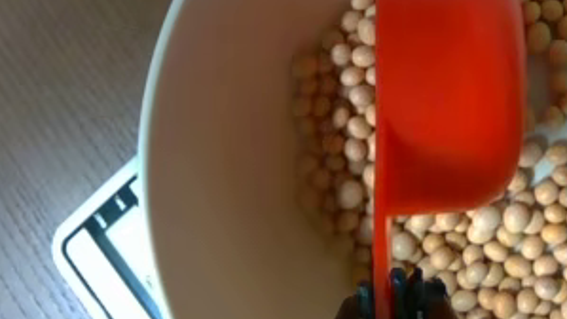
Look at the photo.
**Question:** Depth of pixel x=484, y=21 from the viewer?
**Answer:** 110mm.

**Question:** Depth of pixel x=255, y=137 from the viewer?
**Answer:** 162mm.

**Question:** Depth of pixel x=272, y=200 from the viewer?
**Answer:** 169mm.

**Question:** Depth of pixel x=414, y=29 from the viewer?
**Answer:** 110mm.

